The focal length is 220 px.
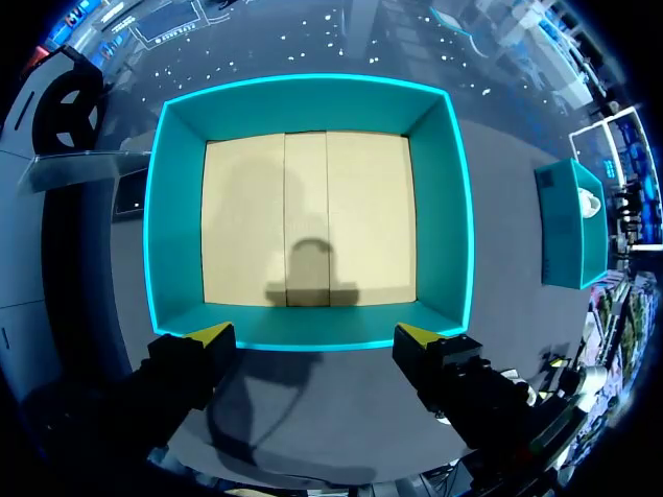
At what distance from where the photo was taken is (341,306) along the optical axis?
1.099 feet

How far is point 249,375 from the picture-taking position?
33.2cm

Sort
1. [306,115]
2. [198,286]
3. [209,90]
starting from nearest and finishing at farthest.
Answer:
[209,90] → [306,115] → [198,286]

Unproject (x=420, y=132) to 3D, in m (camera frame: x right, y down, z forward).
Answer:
(0.140, -0.181, 0.291)

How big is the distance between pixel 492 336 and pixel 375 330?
35.2 cm

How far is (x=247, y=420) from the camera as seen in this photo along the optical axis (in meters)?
0.332

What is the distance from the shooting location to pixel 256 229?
0.325 metres

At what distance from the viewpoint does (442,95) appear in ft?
0.675

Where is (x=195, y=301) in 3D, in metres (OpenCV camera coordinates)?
(-0.212, 0.083, 0.293)

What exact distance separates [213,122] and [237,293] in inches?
10.64

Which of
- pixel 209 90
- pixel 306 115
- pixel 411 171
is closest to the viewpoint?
pixel 209 90

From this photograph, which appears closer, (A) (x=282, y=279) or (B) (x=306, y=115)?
(B) (x=306, y=115)

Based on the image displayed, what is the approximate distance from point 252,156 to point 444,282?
1.123 feet

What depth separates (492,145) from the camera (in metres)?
0.358

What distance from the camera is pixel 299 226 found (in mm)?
330

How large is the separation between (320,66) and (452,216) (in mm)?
371

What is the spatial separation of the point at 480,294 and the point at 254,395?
0.479 m

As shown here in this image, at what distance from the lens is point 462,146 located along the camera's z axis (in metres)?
0.207

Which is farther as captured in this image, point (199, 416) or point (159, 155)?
point (199, 416)

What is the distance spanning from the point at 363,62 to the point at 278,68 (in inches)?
6.88

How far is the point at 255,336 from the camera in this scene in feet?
0.693

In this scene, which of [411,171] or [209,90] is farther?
[411,171]

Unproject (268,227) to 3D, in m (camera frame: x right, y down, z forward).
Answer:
(-0.095, -0.033, 0.327)
